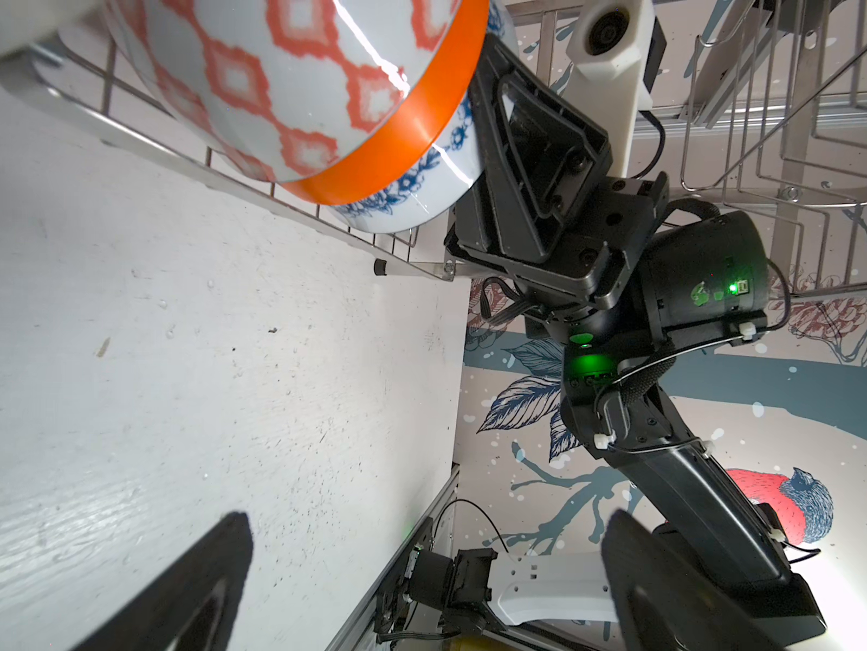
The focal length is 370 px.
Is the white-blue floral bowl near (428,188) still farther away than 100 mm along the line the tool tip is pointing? No
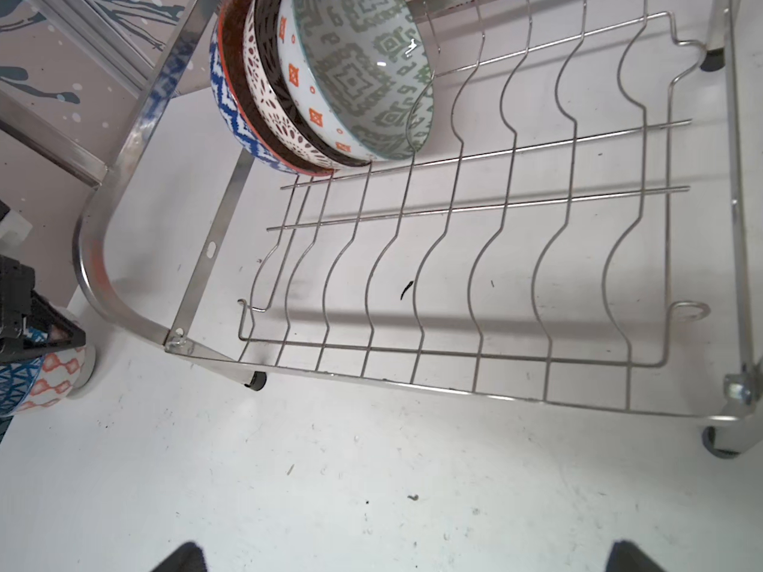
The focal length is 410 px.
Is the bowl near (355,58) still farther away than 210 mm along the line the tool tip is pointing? Yes
